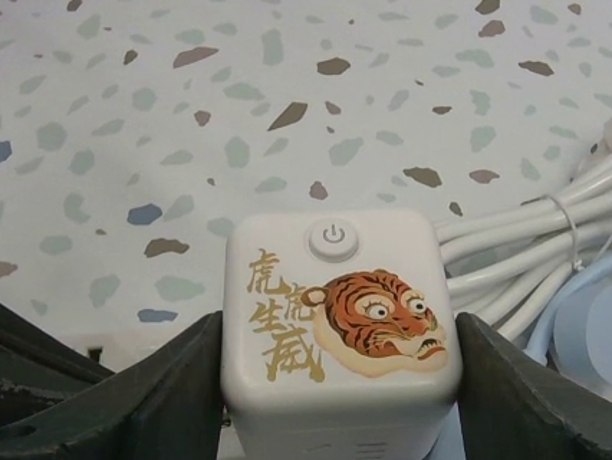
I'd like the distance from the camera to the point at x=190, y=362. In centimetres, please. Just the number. 11.3
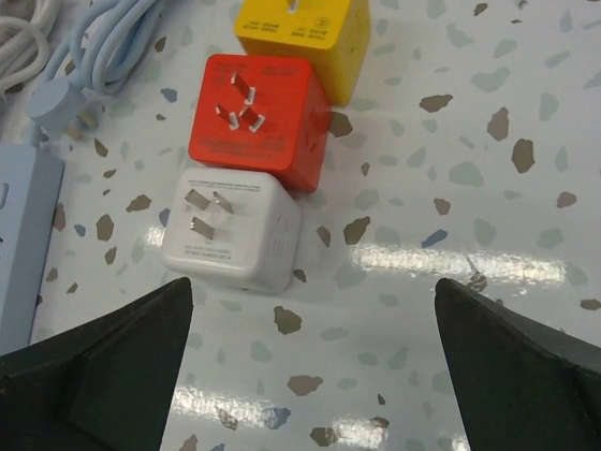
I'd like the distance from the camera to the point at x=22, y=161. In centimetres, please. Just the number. 29.7
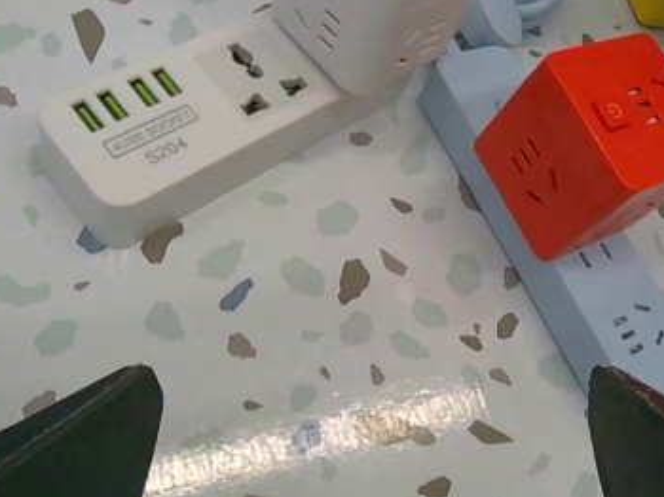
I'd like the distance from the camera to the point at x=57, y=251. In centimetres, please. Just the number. 26.9
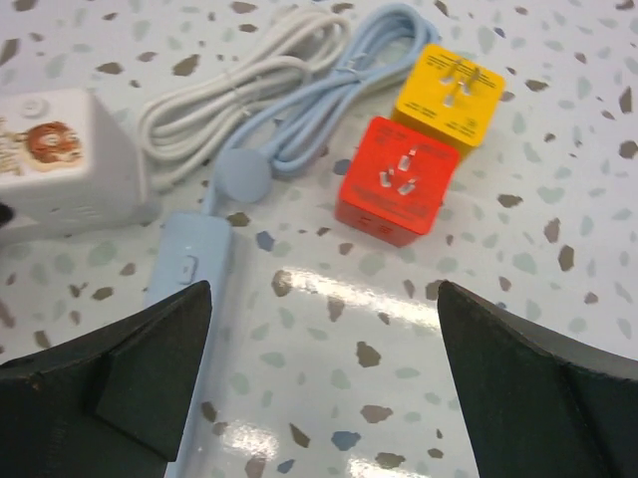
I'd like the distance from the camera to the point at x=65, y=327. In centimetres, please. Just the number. 26.4
